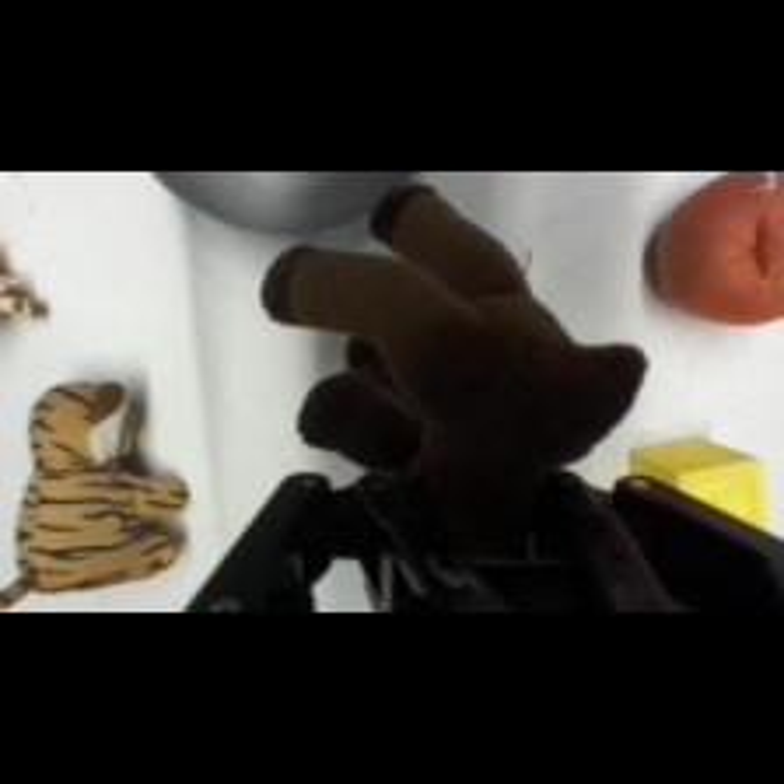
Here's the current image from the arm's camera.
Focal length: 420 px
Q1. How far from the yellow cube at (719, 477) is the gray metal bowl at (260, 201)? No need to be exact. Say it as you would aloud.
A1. thirty-four centimetres

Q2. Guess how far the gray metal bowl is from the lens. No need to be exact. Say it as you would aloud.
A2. twenty-six centimetres

